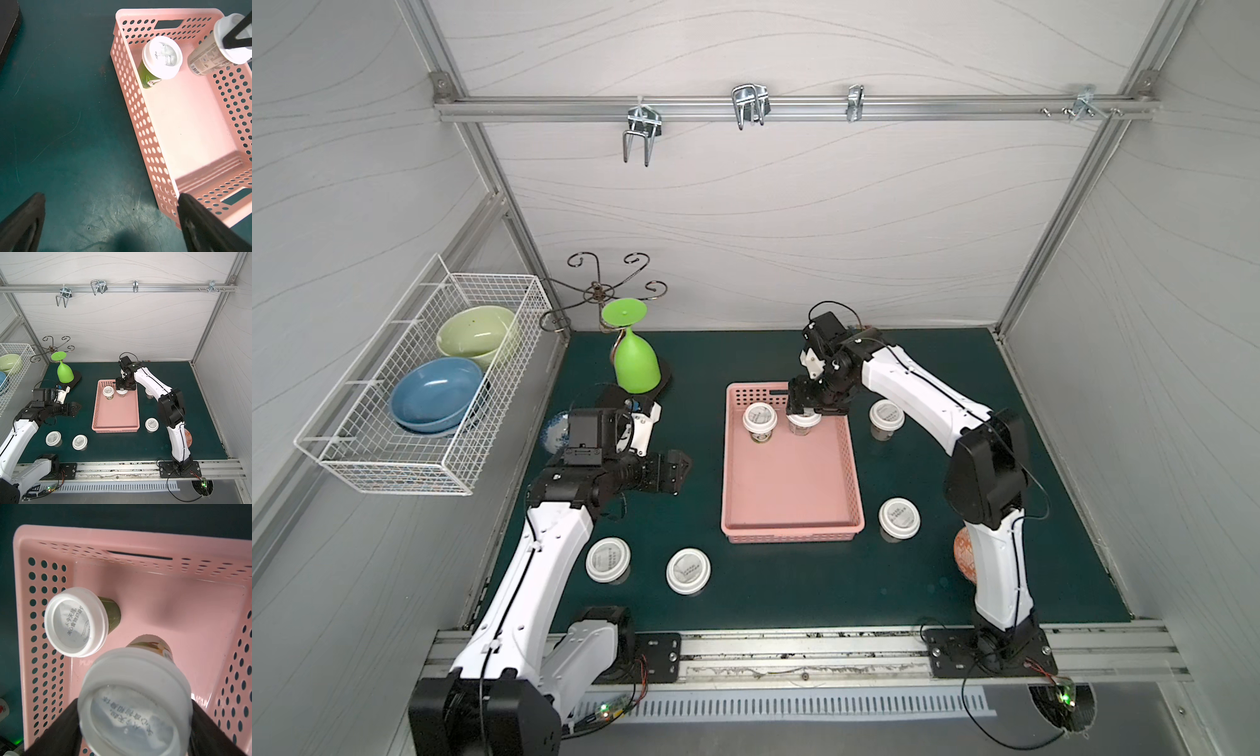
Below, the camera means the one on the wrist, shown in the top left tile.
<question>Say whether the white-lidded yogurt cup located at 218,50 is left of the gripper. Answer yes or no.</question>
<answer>No.</answer>
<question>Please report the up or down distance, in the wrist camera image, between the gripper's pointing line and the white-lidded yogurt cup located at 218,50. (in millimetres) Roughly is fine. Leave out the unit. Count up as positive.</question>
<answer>84</answer>
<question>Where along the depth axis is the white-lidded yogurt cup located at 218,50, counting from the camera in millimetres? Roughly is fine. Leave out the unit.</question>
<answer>197</answer>
